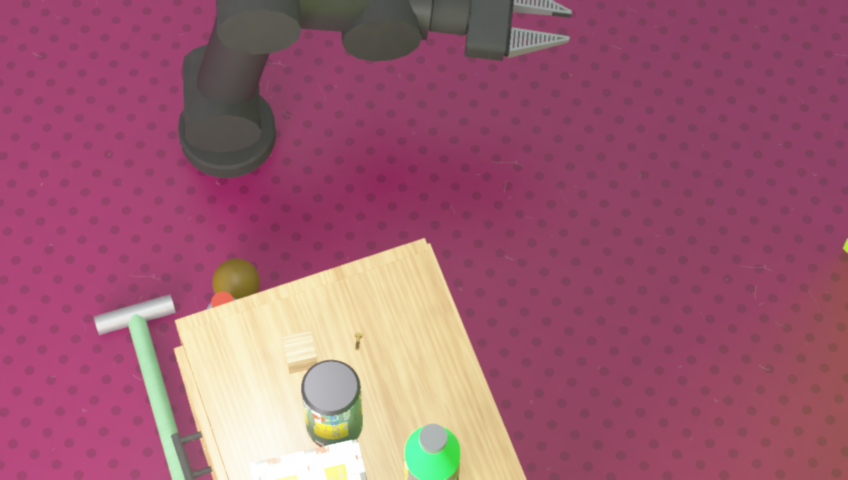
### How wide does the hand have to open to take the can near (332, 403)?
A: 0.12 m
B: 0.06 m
B

